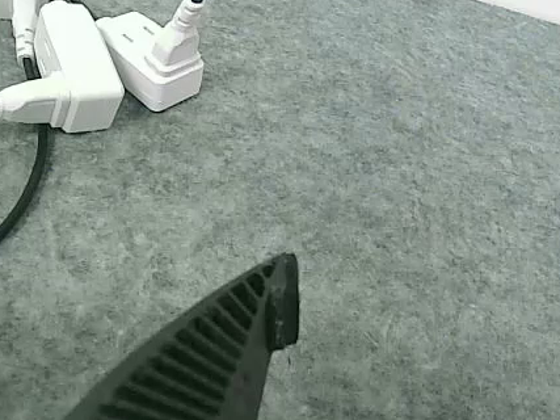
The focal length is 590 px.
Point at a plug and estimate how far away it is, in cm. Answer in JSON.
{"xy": [159, 64], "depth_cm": 24.4}
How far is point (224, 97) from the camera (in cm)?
27.1
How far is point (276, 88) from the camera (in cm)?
28.6
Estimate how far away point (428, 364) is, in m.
0.21
